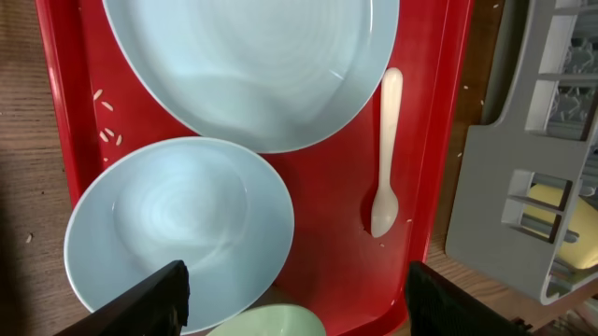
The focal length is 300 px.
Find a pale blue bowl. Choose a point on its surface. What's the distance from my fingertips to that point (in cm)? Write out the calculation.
Where the fingertips would meet: pixel (296, 276), depth ≈ 9.5 cm
Pale blue bowl: pixel (178, 229), depth ≈ 20.5 cm
Ahead = object depth - fingertip depth = 20.5 - 9.5 = 11.0 cm
Right of the fingertips ≈ -8.1 cm
Down from the fingertips ≈ 0.7 cm
Total distance = √(ahead² + right² + down²) = √(11.0² + (-8.1)² + 0.7²) = 13.7 cm
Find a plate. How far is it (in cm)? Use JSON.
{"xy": [253, 65], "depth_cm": 20.0}
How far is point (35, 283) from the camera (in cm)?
17.9
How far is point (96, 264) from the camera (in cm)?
15.9
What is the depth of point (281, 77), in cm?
21.0
